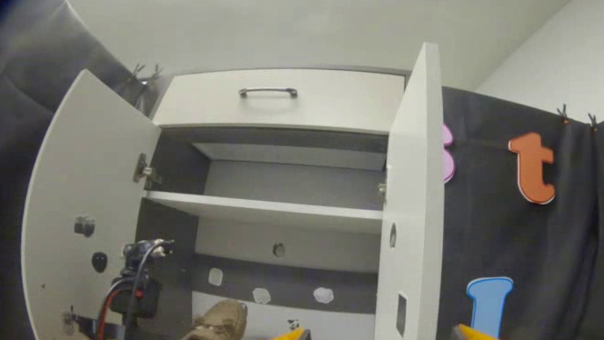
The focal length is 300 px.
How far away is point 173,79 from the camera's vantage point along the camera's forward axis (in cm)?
58.9

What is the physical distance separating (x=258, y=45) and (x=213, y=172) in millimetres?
1462

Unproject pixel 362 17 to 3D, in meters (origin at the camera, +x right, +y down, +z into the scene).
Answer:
(0.286, -1.063, 1.521)

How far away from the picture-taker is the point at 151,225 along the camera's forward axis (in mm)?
555

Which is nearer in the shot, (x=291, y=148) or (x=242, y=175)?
(x=291, y=148)

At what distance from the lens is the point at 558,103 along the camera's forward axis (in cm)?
94.5

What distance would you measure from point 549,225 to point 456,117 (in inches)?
18.64

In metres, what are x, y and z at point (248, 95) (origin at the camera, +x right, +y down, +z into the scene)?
(-0.106, -0.158, 0.528)

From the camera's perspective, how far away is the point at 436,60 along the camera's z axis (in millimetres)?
231

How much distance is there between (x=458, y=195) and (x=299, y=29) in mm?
1553

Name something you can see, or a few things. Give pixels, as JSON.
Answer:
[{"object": "shoe", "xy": [213, 335]}]

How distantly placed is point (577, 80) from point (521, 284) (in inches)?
43.92

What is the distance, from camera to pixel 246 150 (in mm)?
663

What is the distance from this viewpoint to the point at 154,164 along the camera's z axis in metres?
0.54

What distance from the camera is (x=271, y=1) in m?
1.44

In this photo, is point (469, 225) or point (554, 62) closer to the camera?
point (469, 225)

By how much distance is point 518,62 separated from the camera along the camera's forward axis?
4.475ft

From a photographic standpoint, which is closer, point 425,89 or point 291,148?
point 425,89
